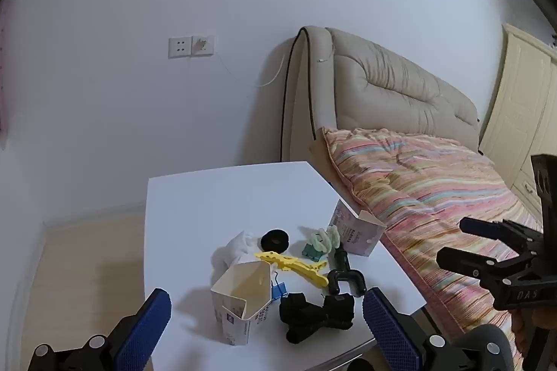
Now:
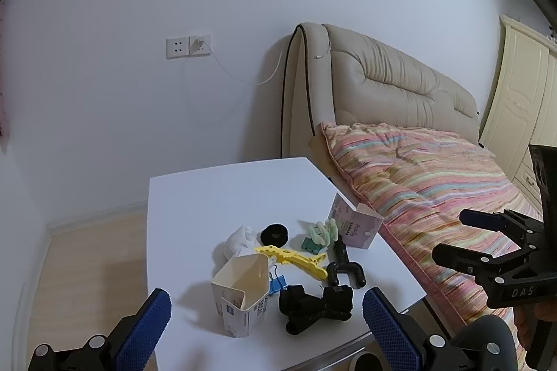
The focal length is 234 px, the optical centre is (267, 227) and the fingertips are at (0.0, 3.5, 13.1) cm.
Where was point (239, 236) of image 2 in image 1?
[239, 241]
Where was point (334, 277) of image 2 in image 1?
[335, 285]
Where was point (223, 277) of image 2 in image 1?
[223, 284]
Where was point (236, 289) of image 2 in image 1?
[237, 298]
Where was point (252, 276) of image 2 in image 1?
[253, 283]
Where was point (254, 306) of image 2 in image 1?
[255, 315]
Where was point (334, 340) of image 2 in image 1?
[334, 349]
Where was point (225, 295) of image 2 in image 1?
[225, 303]
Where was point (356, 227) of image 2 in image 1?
[357, 235]
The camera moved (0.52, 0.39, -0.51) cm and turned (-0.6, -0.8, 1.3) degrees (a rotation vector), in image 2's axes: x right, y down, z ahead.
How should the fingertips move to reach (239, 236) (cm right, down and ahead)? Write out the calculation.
Same point in image 1: (239, 241)
Lens distortion: small
Corrected for the turn = (239, 241) rotated by (0.6, 0.8, -1.3) degrees = (243, 239)
Parallax in x = 243 - 239 = 4 px, too small to triangulate
Depth ≈ 27.4 cm
Right of the camera = (x - centre x) * depth / focal length = (239 - 267) * 27.4 / 234 = -3.3 cm
Down from the camera = (y - centre y) * depth / focal length = (236 - 227) * 27.4 / 234 = 1.1 cm
From the fingertips = (right, down, depth) - fingertips = (-3.3, 1.1, 27.4) - (0.0, 3.5, 13.1) = (-3.3, -2.4, 14.3) cm
Would closing now pinch that exact spot? no
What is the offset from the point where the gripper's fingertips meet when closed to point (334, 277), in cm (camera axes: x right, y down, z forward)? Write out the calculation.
Same point in image 1: (335, 285)
Lens distortion: small
Corrected for the turn = (335, 285) rotated by (0.6, 0.8, -1.3) degrees = (340, 281)
Parallax in x = 340 - 334 = 6 px, too small to triangulate
Depth ≈ 27.0 cm
Right of the camera ≈ 8.0 cm
Down from the camera ≈ 6.0 cm
From the fingertips = (right, down, depth) - fingertips = (8.0, 6.0, 27.0) - (0.0, 3.5, 13.1) = (8.0, 2.5, 13.9) cm
Would closing now pinch that exact spot? no
